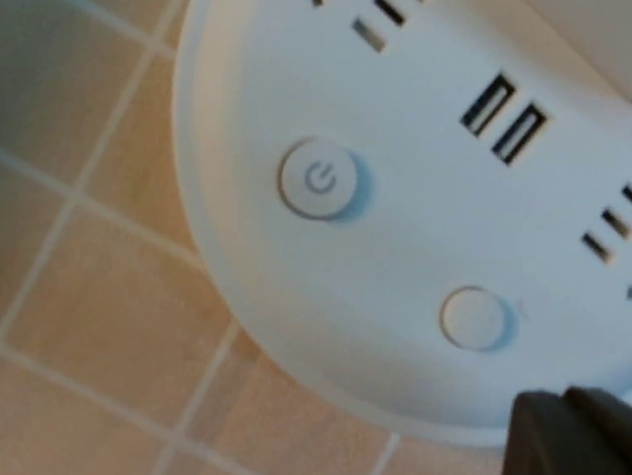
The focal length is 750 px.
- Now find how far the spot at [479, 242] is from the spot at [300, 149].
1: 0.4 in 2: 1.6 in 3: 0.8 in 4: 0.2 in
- 2
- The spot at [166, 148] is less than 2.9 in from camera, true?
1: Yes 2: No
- 2
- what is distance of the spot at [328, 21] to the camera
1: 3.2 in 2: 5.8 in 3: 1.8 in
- 2
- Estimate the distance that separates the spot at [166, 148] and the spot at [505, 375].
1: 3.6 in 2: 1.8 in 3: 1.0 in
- 1
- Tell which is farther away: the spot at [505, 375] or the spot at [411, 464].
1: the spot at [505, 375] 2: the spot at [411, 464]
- 2
